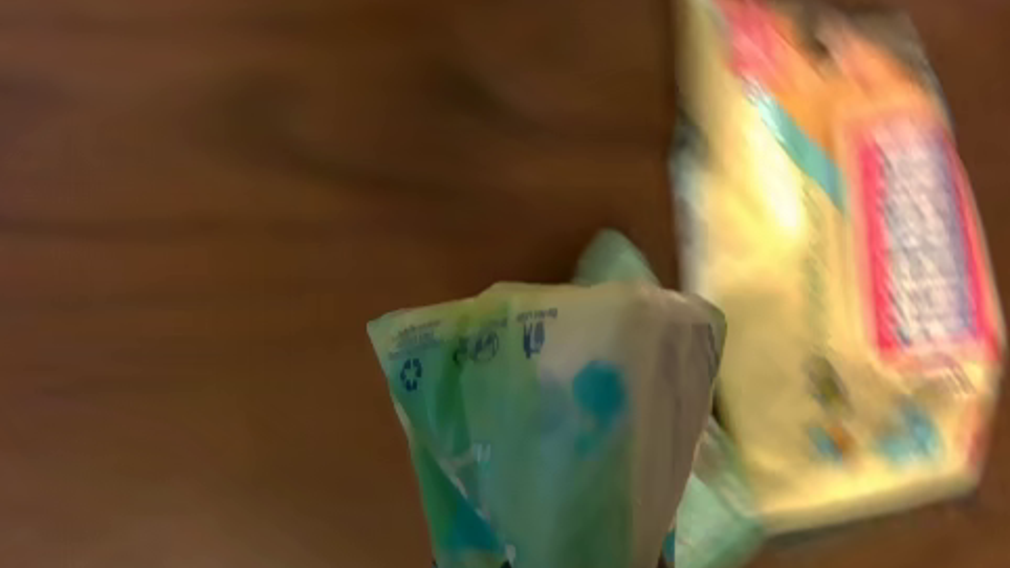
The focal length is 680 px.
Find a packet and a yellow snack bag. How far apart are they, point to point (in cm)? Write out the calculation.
Packet: at (547, 376), depth ~ 8.2 cm
Yellow snack bag: at (832, 235), depth ~ 25.3 cm
Difference across the image ~ 11.3 cm
Depth difference = 25.3 - 8.2 = 17.1 cm
Straight-line distance = sqrt(difference across the image**2 + depth difference**2) = sqrt(11.3**2 + 17.1**2) = 20.5 cm
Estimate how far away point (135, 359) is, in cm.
21.6
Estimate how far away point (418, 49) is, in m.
0.250
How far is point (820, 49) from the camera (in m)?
0.239
